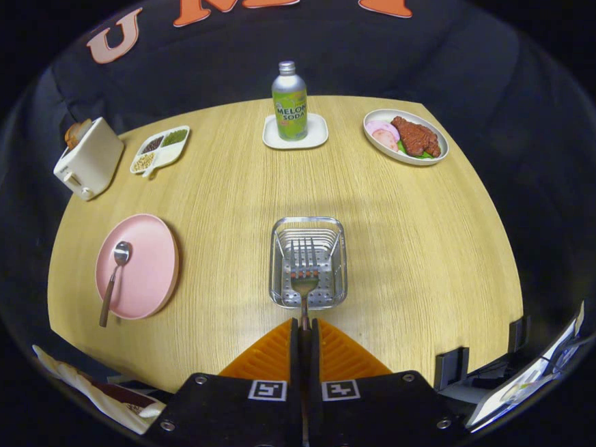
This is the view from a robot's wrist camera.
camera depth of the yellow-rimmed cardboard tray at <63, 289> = not in the image
the soda bottle compared to the point at <254, 119>, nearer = the soda bottle
small white tray (x, y) = <313, 135>
pink plate (x, y) = <147, 277>
